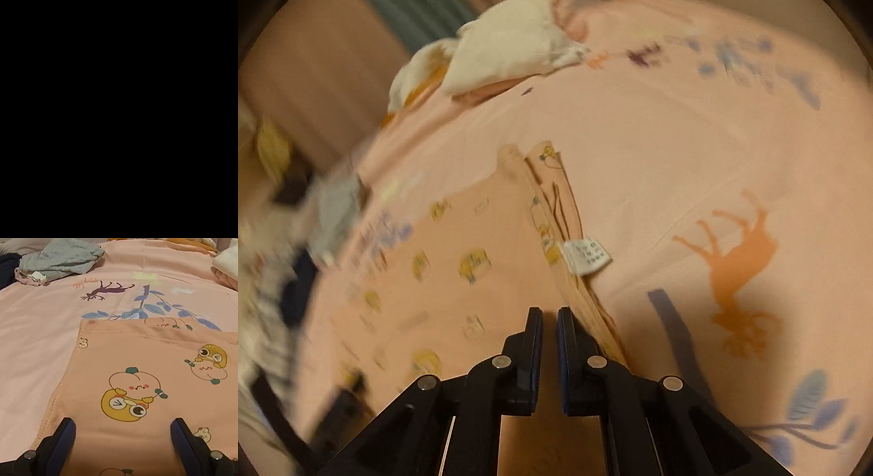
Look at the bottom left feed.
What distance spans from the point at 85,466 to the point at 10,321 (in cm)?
27.1

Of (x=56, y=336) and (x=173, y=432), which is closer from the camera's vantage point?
(x=173, y=432)

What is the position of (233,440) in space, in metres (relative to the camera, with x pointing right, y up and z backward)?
(0.084, -0.058, -0.091)

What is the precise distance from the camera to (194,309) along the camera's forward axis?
0.867 feet

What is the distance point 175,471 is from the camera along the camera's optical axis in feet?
0.262

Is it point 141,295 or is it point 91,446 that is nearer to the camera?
point 91,446

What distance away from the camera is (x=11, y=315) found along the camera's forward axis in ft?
0.870

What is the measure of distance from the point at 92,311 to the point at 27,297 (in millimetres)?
204

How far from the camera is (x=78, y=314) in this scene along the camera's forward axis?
0.242m

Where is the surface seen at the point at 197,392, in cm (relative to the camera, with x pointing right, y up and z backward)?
(6.4, -2.7, -12.5)

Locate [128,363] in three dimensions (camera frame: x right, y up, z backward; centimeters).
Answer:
(0.8, -0.6, -15.0)

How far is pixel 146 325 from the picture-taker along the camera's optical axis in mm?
198

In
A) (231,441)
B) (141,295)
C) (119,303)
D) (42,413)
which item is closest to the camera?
(231,441)

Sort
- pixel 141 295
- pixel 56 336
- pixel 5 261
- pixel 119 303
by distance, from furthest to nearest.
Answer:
pixel 5 261 → pixel 141 295 → pixel 119 303 → pixel 56 336

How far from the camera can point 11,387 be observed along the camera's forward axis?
136mm

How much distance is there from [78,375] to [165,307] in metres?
0.190

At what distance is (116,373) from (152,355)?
4.1 centimetres

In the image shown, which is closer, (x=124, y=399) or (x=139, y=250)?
(x=124, y=399)

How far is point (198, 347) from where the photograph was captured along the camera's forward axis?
170 millimetres

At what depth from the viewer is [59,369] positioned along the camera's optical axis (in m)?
0.153

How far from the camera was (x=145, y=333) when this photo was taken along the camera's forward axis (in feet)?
0.618

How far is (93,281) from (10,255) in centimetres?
36.6

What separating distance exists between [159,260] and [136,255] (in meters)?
0.077
